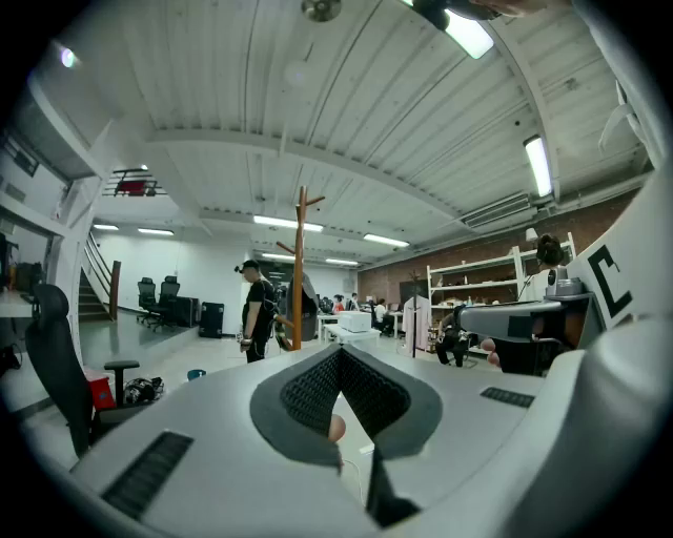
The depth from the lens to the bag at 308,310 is 0.65 metres.
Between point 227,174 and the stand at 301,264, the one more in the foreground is the stand at 301,264.
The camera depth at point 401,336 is 4.11 metres.
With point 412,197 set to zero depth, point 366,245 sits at 2.69 metres.
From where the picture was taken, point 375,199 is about 2.51 metres away.
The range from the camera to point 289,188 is 2.27 metres.
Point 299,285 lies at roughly 0.57 metres from the camera.
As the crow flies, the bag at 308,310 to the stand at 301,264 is 0.20 metres.
